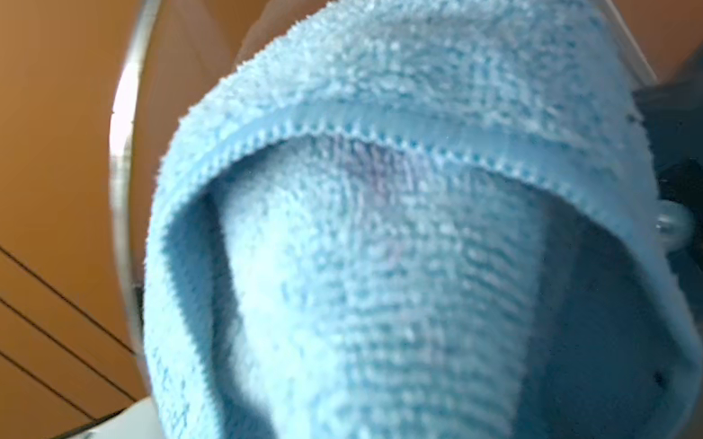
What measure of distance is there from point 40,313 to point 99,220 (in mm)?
101

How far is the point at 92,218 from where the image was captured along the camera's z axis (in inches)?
25.04

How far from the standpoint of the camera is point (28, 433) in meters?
0.689

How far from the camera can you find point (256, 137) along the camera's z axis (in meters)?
0.078

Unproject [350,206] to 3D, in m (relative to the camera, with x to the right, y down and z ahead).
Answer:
(0.000, -0.002, 0.073)

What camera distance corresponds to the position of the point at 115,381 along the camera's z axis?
0.702 m

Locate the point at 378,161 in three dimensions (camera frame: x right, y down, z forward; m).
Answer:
(0.003, -0.007, 0.075)

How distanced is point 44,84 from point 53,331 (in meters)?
0.235

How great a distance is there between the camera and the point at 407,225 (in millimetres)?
71

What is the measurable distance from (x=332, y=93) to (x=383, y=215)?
16mm

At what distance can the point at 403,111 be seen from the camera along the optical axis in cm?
7.3

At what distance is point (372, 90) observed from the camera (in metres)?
0.075

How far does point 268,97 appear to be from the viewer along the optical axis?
0.262 ft

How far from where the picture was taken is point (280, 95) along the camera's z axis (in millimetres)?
79

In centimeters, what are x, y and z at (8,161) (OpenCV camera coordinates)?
(-32.4, -5.6, 59.4)
